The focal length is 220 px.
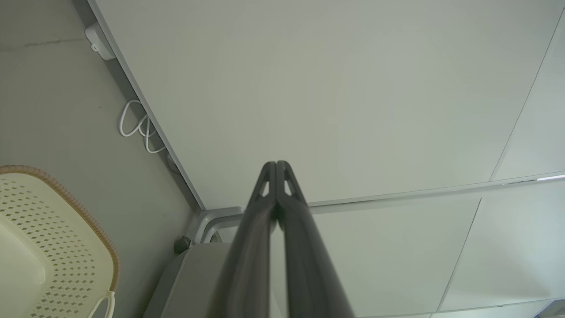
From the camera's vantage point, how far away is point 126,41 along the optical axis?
0.575 meters

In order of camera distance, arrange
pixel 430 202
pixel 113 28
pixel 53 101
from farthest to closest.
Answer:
pixel 430 202 → pixel 113 28 → pixel 53 101

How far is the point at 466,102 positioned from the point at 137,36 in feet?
3.223

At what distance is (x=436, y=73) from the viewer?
2.009ft

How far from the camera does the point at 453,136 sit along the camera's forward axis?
0.723m

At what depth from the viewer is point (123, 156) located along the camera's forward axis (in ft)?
2.144

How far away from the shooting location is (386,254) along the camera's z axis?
1.065 metres

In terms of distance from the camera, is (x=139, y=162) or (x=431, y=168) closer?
(x=139, y=162)

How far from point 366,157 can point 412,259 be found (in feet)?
2.296

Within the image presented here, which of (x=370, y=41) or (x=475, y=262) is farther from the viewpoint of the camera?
(x=475, y=262)

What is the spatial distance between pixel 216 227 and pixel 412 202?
85.7cm

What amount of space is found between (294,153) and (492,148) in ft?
2.338

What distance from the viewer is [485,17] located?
529 mm

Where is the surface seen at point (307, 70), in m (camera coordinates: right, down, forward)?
(0.073, -0.233, 0.617)

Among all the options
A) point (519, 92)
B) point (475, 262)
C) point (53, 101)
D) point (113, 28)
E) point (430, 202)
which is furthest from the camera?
point (475, 262)

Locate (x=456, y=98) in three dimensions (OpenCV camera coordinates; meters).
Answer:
(0.537, -0.165, 0.650)

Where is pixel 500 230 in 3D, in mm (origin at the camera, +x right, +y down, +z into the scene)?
(968, 349, 911)

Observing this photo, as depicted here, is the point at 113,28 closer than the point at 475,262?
Yes

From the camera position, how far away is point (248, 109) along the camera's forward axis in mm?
685

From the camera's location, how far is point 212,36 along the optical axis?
570 mm

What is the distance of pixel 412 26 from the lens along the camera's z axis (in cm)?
55.0

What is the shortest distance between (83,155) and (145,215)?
0.275 metres

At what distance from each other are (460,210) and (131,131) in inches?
50.82
